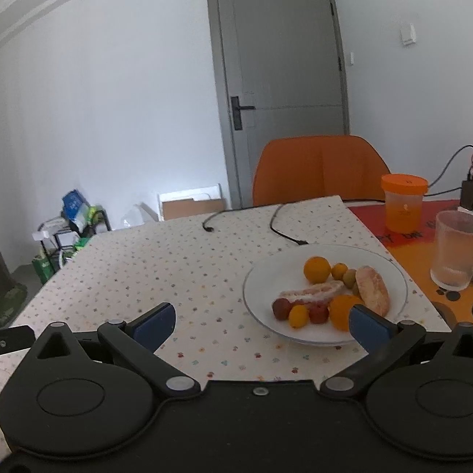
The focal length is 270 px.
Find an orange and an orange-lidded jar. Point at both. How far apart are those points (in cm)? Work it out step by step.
Orange: at (316, 268), depth ≈ 37.9 cm
Orange-lidded jar: at (405, 191), depth ≈ 47.3 cm
Difference across the image ≈ 24.5 cm
Depth difference = 47.3 - 37.9 = 9.4 cm
Distance = √(difference across the image² + depth difference²) = √(24.5² + 9.4²) = 26.2 cm
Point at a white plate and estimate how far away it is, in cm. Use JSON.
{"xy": [280, 271], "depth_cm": 39.9}
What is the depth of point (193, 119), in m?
1.707
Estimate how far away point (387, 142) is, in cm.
131.3
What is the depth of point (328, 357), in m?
0.274
